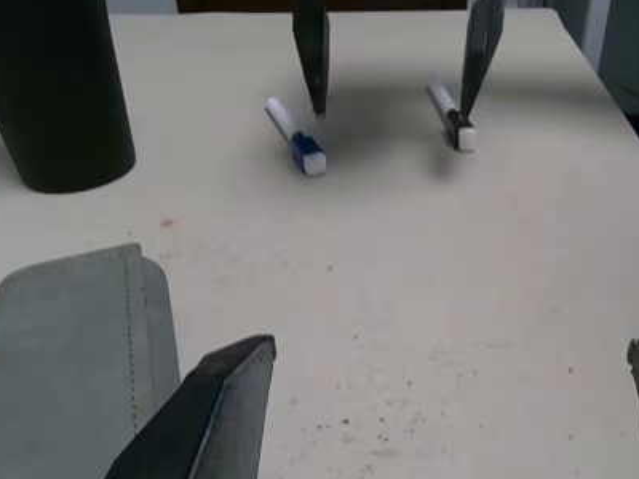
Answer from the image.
- Which lies at a shorter distance from the camera: the point at [0, 174] or the point at [623, 91]?
A. the point at [0, 174]
B. the point at [623, 91]
- A. the point at [0, 174]
- Which lies at a shorter distance from the camera: the point at [393, 270] or the point at [542, 353]?
A. the point at [542, 353]
B. the point at [393, 270]
- A. the point at [542, 353]
- Which lies at a shorter distance from the camera: the point at [492, 361] or the point at [337, 149]?
A. the point at [337, 149]
B. the point at [492, 361]
- B. the point at [492, 361]
- Where along the depth axis is the point at [587, 315], counting from the camera?
A. 222 mm
B. 325 mm
C. 698 mm
D. 477 mm
- A. 222 mm
